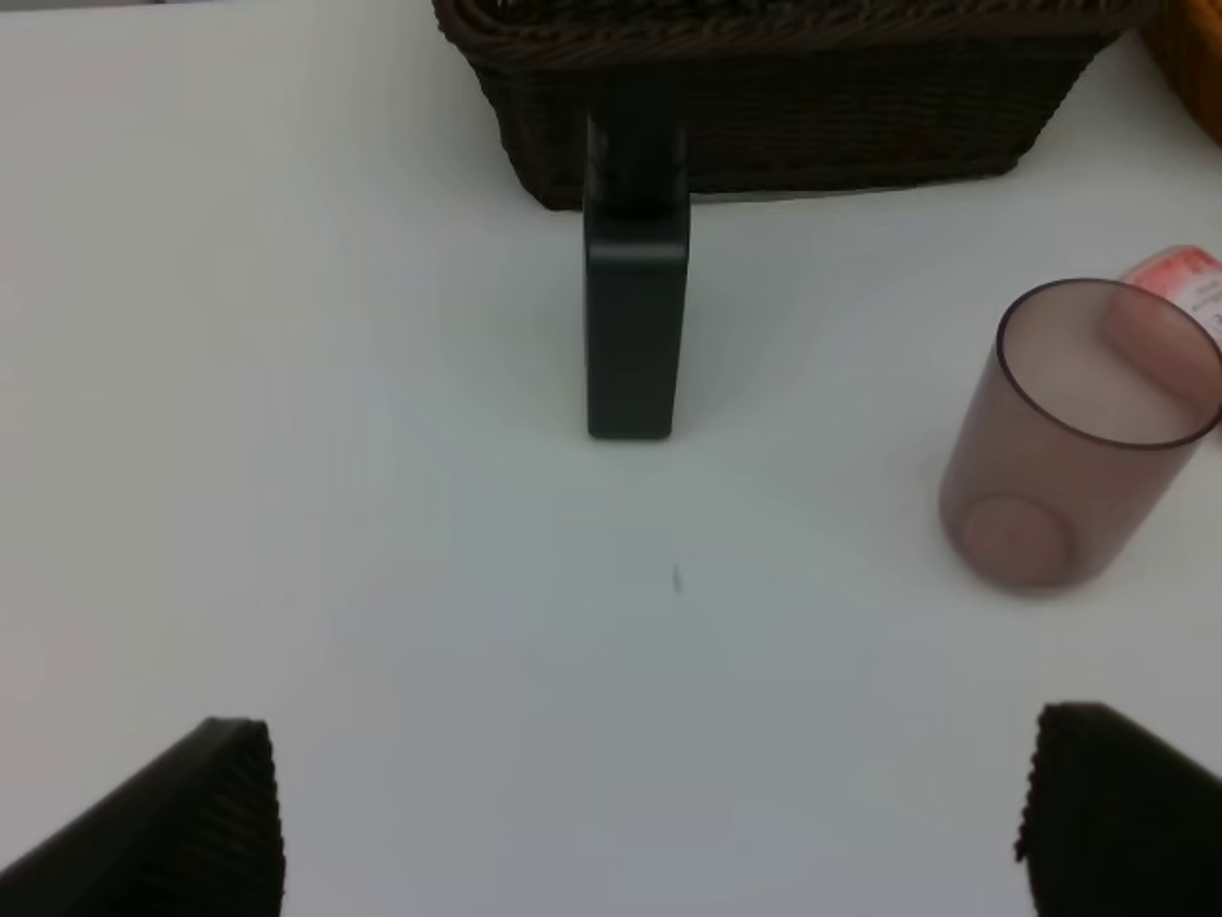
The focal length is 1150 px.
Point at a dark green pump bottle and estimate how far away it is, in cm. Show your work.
Position in the image: (636, 316)
Edge pixels: (585, 255), (688, 255)
Size in the image = 688 - 585 = 103 px
Actual size ≈ 3.2 cm
Depth = focal length × actual size / size in the image = 1150 × 3.2 / 103 = 35.7 cm
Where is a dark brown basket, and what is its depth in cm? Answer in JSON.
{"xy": [802, 96], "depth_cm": 47.9}
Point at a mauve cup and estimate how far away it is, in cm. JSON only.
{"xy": [1070, 451], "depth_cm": 34.4}
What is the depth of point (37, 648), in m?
0.39
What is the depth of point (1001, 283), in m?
0.51
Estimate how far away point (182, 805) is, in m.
0.10
